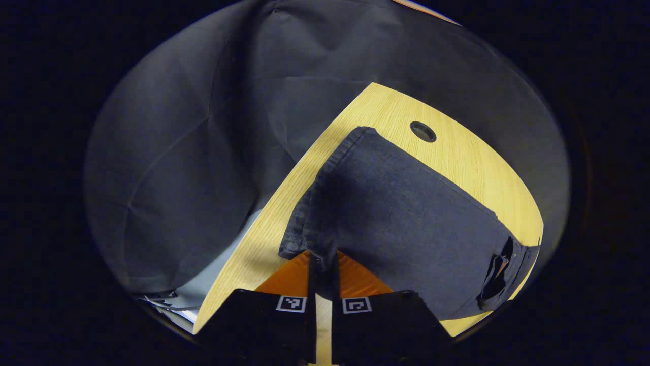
depth at the wooden table at <457, 157>:
0.223m.
depth at pixel <228, 214>:
0.628m.
depth at the jeans at <406, 213>:
0.160m.
depth at pixel <254, 270>:
0.123m.
depth at pixel <284, 239>:
0.140m.
